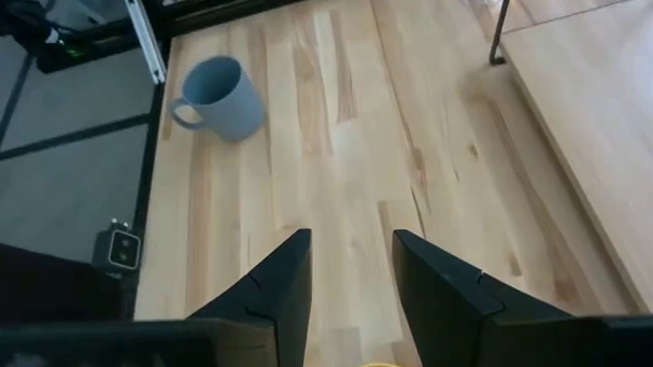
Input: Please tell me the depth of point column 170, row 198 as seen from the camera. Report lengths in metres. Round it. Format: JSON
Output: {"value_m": 0.50}
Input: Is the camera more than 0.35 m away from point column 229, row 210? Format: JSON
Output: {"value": true}
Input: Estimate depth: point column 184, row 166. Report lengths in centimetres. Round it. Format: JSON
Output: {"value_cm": 52}
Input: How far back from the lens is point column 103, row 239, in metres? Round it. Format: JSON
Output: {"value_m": 0.42}
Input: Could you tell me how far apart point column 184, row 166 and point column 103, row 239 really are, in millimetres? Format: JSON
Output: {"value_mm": 146}
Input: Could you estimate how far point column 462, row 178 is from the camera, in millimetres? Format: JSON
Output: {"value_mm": 418}
